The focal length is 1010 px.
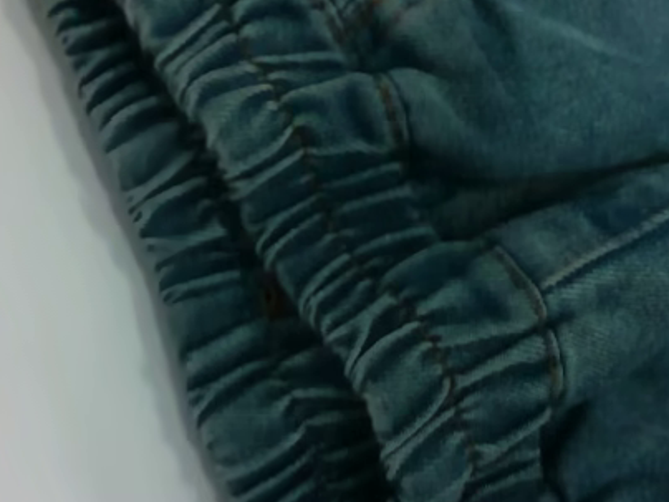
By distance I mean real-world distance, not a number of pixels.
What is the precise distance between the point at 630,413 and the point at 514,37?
88mm

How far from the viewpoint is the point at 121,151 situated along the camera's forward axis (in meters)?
0.202

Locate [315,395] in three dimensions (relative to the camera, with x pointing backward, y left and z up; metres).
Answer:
(-0.193, 0.004, -0.028)

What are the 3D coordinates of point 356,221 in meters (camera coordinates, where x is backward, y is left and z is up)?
(-0.200, -0.004, 0.006)

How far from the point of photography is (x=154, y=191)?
19.8 cm

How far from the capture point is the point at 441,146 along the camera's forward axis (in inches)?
8.46

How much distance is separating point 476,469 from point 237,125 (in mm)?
80

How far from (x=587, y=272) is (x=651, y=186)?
0.111ft

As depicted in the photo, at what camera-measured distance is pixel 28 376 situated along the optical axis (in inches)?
7.16

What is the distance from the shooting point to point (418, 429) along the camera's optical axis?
184 millimetres

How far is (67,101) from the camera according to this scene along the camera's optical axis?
206 mm

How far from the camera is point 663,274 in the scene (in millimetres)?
222

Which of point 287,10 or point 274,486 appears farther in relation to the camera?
point 287,10

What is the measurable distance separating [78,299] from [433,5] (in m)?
0.103

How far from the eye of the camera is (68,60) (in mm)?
208

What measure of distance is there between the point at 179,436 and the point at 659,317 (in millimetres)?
104

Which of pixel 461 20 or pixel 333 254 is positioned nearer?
pixel 333 254

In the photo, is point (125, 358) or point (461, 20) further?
point (461, 20)

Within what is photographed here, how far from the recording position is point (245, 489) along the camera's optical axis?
0.186 meters

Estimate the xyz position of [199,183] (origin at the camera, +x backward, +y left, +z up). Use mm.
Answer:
(-199, 27, 13)

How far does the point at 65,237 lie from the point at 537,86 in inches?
4.32
